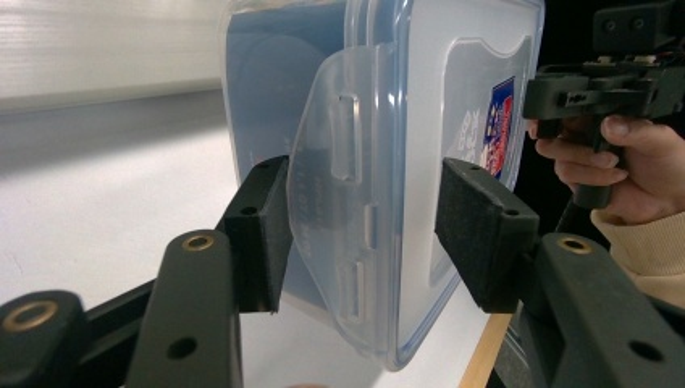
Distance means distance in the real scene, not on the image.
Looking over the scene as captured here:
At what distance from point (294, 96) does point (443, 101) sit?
61mm

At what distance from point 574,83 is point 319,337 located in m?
0.220

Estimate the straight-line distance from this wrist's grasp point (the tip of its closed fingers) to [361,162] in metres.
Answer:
0.016

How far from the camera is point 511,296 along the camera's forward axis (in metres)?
0.085

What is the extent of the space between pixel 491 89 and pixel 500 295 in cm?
14.6

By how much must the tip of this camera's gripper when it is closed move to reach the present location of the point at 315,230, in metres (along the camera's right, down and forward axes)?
(-0.019, 0.011, 0.012)

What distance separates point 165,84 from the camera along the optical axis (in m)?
0.255

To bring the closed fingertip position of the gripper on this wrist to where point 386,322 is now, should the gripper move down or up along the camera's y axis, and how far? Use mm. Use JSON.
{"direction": "down", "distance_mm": 43}

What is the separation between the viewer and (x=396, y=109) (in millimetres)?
97

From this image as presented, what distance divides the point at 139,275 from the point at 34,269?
0.043 m

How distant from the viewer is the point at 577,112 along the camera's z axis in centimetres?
21.9

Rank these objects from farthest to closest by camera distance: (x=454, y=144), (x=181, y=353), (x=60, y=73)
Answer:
(x=60, y=73), (x=454, y=144), (x=181, y=353)

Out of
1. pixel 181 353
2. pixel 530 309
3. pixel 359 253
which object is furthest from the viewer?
pixel 359 253

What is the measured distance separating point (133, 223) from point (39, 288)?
0.051 meters

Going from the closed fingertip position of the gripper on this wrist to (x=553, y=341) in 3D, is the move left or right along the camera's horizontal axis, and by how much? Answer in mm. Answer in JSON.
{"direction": "right", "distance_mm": 31}

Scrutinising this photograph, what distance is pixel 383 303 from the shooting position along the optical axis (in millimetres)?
120

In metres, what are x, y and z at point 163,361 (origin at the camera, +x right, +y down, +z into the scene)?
(-0.026, 0.024, 0.050)

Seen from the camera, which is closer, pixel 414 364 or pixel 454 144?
pixel 454 144

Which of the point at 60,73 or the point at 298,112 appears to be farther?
the point at 60,73

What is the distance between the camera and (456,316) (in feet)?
0.972

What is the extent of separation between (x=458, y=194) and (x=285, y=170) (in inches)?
2.02

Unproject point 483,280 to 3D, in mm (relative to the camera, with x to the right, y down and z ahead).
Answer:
(35, 21, 86)

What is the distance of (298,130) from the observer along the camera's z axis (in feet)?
0.409

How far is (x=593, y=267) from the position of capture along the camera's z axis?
2.59 inches

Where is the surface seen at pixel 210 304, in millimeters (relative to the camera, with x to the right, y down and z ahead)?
(-22, 19, 59)

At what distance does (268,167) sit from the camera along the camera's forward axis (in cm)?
10.3

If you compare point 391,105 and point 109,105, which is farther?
point 109,105
